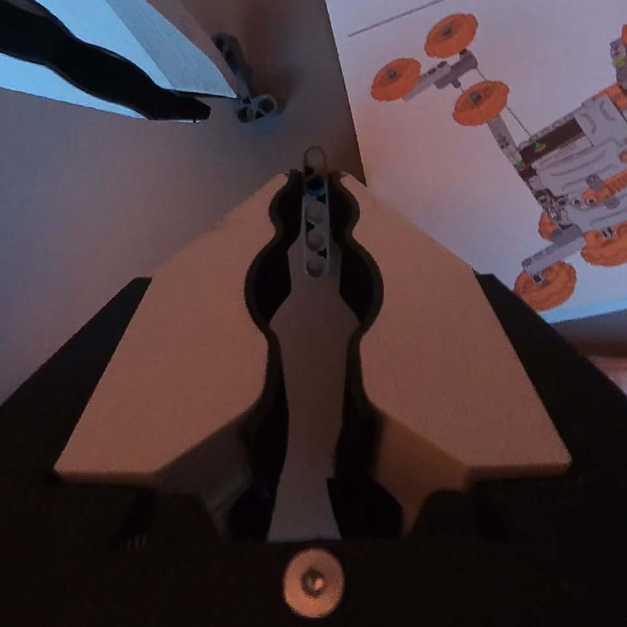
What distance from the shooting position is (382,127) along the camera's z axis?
15.7 centimetres

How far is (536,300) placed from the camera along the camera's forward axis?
0.465 ft

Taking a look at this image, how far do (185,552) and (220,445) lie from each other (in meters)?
0.015

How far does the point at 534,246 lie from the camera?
0.141 meters

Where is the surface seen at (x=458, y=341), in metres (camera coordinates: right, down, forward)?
(0.023, 0.003, 0.084)

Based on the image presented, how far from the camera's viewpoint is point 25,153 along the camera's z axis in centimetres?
21.5

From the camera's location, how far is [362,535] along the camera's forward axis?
16.0 cm

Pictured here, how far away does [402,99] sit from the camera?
0.154m

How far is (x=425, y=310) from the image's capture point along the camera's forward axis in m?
0.089

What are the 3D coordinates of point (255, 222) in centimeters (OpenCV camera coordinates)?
(-1.2, -2.1, 10.8)

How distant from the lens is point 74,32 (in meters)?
0.119

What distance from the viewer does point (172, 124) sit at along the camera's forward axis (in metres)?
0.188

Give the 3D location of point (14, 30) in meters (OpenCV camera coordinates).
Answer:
(-0.079, -0.076, 0.128)
